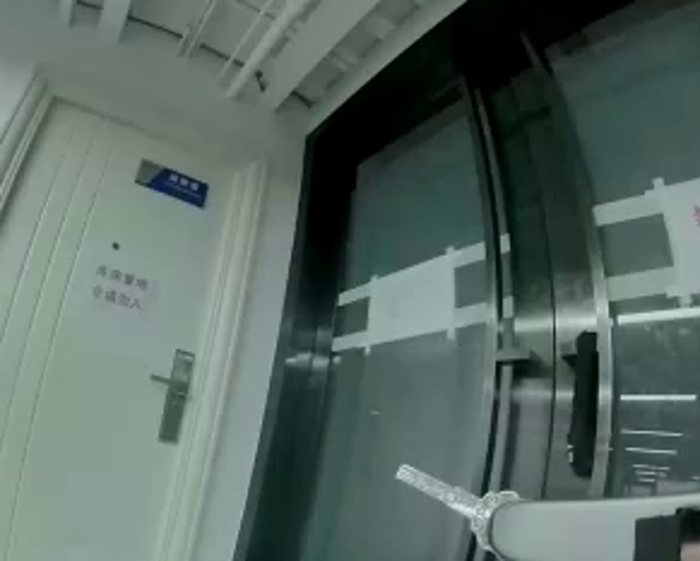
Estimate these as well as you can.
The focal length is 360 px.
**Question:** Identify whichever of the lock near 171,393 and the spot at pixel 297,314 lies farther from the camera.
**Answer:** spot at pixel 297,314

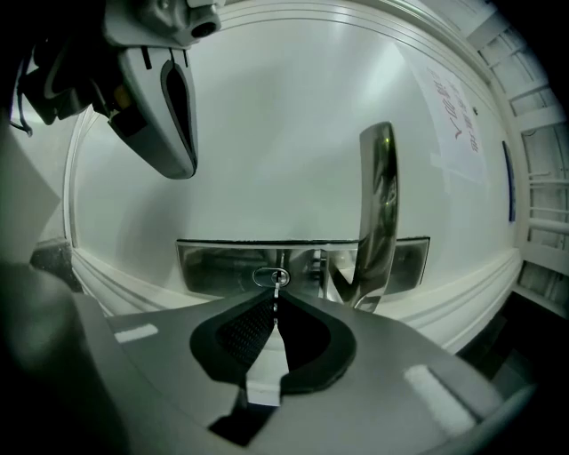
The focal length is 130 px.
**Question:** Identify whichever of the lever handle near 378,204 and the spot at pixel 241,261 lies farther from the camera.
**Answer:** spot at pixel 241,261

